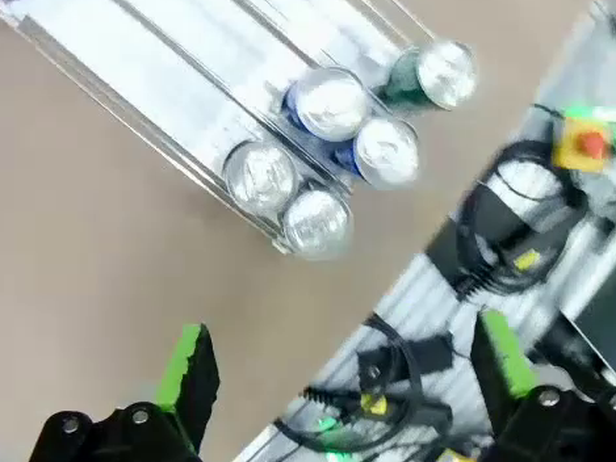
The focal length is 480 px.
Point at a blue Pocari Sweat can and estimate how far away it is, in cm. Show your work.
Location: (382, 154)
Endpoints: (365, 178), (401, 122)
Span in pixels = √((401 - 365)² + (178 - 122)²) = 67 px
Real span ≈ 4.9 cm
Distance from the camera = focal length · real span / span in pixels = 480 · 4.9 / 67 = 35.1 cm
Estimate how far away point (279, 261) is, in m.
0.482
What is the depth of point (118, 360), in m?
0.471
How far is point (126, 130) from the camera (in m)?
0.436
